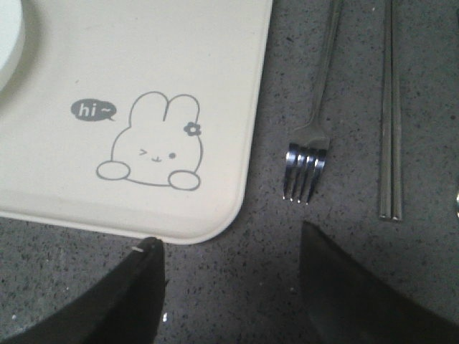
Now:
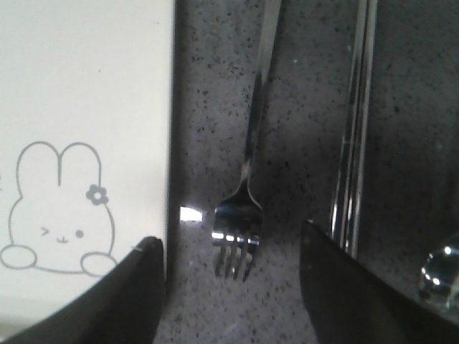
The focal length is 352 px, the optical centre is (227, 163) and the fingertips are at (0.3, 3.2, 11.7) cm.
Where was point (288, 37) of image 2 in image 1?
[340, 49]
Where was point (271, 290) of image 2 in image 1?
[331, 213]
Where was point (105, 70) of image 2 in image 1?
[213, 55]
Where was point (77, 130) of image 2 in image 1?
[186, 87]
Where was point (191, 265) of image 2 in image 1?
[262, 188]
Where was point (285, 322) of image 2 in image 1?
[344, 240]
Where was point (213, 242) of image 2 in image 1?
[284, 166]
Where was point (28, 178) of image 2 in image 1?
[139, 114]
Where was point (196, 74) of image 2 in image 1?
[276, 63]
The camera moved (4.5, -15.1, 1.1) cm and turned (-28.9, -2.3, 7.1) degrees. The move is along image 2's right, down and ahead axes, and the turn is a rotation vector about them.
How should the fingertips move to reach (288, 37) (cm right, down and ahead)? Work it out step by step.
Same point in image 1: (340, 49)
Lens distortion: small
With the camera's turn undone = (340, 49) rotated by (28.9, 2.3, -7.1) degrees = (371, -241)
Shift in y = -241 - 37 = -278 px
Pixels from centre = -241 - 163 = -404 px
Depth = (focal length × move down - pixels from centre × move ahead) / shift = (352 × (-15.1) - (-404) × 1.1) / (-278) = (-5315.2 - (-444.4)) / (-278) = -4870.8 / (-278) = 17.5 cm
Right of the camera = (x - centre x) × depth / focal length = (288 - 227) × 17.5 / 352 = 3.0 cm
Down from the camera = (y - centre y) × depth / focal length = (37 - 163) × 17.5 / 352 = -6.3 cm
From the fingertips = (right, down, depth) - fingertips = (3.0, -6.3, 17.5) - (0.3, 3.2, 11.7) = (2.7, -9.5, 5.8) cm
Between the fingers? no
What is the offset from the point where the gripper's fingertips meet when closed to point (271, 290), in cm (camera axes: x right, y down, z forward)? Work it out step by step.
Same point in image 1: (331, 213)
Lens distortion: small
With the camera's turn undone = (331, 213) rotated by (28.9, 2.3, -7.1) degrees = (349, 13)
Shift in y = 13 - 290 = -277 px
Pixels from centre = 13 - 163 = -150 px
Depth = (focal length × move down - pixels from centre × move ahead) / shift = (352 × (-15.1) - (-150) × 1.1) / (-277) = (-5315.2 - (-165)) / (-277) = -5150.2 / (-277) = 18.6 cm
Right of the camera = (x - centre x) × depth / focal length = (271 - 227) × 18.6 / 352 = 2.3 cm
Down from the camera = (y - centre y) × depth / focal length = (290 - 163) × 18.6 / 352 = 6.7 cm
From the fingertips = (right, down, depth) - fingertips = (2.3, 6.7, 18.6) - (0.3, 3.2, 11.7) = (2.0, 3.5, 6.9) cm
Between the fingers? no
